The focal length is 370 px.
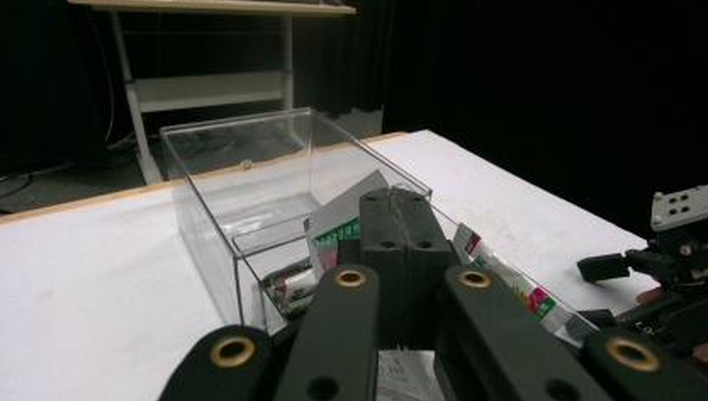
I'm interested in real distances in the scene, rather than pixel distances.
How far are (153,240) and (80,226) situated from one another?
0.078 metres

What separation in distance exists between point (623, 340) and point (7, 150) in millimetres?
1982

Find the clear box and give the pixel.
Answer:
(214, 165)

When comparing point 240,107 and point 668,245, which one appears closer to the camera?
point 668,245

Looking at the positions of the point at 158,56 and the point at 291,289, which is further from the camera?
the point at 158,56

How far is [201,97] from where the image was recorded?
5.722ft

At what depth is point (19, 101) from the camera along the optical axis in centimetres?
131.2

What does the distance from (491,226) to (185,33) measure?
166.5 centimetres

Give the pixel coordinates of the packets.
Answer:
(345, 225)

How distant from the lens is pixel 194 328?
0.941 feet

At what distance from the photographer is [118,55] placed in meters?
1.429

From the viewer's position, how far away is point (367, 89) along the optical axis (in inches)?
96.10

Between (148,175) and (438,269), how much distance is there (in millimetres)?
1758

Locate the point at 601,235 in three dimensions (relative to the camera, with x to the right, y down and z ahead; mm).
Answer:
(304, 43, 450)

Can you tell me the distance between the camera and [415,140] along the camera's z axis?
640 mm

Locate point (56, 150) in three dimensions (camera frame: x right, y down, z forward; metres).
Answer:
(-1.169, -0.197, 1.434)

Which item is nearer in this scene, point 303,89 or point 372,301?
point 372,301

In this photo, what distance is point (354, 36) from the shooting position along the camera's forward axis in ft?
7.228

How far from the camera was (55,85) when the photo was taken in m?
1.277
